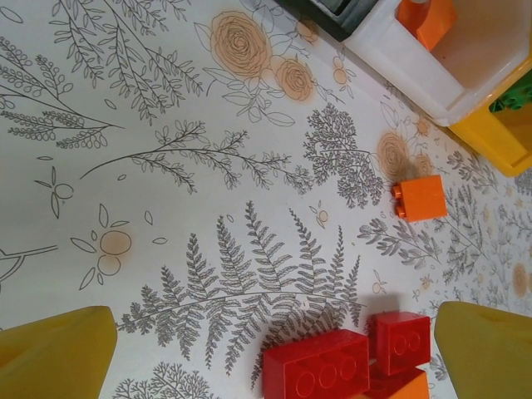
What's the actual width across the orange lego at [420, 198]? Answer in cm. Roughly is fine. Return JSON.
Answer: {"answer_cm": 4}
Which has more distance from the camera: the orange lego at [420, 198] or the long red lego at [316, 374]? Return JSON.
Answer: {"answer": "orange lego"}
